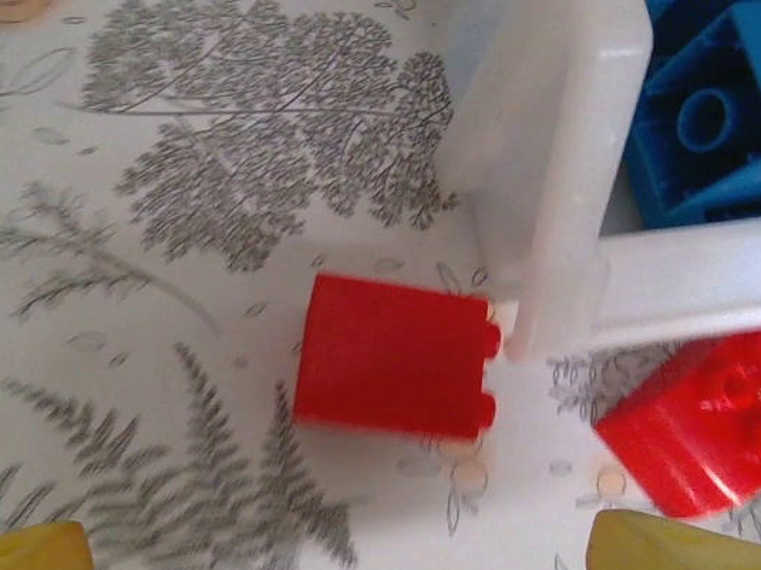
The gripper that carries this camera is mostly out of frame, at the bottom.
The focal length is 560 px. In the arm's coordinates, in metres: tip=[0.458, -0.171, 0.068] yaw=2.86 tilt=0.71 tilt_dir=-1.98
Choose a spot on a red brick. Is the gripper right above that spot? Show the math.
Red brick: pixel (394, 357)
Spot straight below the gripper: (317, 525)
Offset right in the picture ≈ 0.015 m
Offset up in the picture ≈ 0.035 m
Picture right, in the arm's axes = (cos(yaw), sin(yaw)) = (cos(2.86), sin(2.86)) = (-0.961, 0.278)
Picture up, in the arm's axes = (-sin(yaw), cos(yaw)) = (-0.278, -0.961)
Move = offset right · picture right + offset up · picture up = 0.015 · (-0.961, 0.278) + 0.035 · (-0.278, -0.961) = (-0.024, -0.029) m
New position = tip + move = (0.458, -0.171) + (-0.024, -0.029) = (0.434, -0.200) m
Distance to move = √((-0.024)² + (-0.029)²) = 0.038 m
Lined up (within 0.02 m)? 0.038 ≥ 0.02, so no
